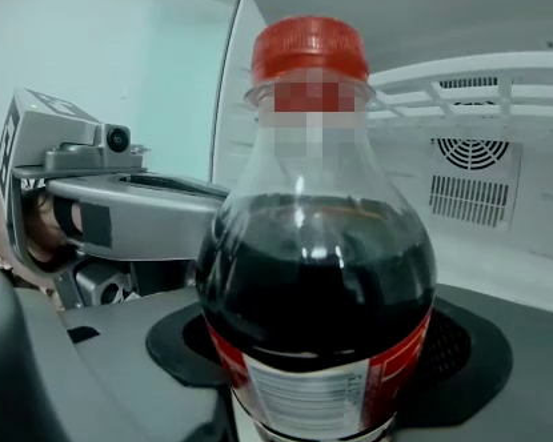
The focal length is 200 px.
Given the fan vent @ column 476, row 157 and the dark cola bottle @ column 316, row 288, return the one closer to the camera. Use a full sentence.
Looking at the fan vent @ column 476, row 157 and the dark cola bottle @ column 316, row 288, the camera sits closer to the dark cola bottle.
How much farther from the viewer is the spot at column 243, row 73 than the spot at column 280, row 161 (cm)? Use a full sentence.
In this image, the spot at column 243, row 73 is behind the spot at column 280, row 161 by roughly 10.3 cm.
Could you estimate how far the spot at column 511, row 183 is from the camera (cm)? Use a full sentence.
The picture puts the spot at column 511, row 183 at a depth of 11.3 cm.
How far into the scene is the spot at column 467, row 284, counting from the camera (cm)? Use a full sentence.
The spot at column 467, row 284 is at a depth of 17.5 cm.
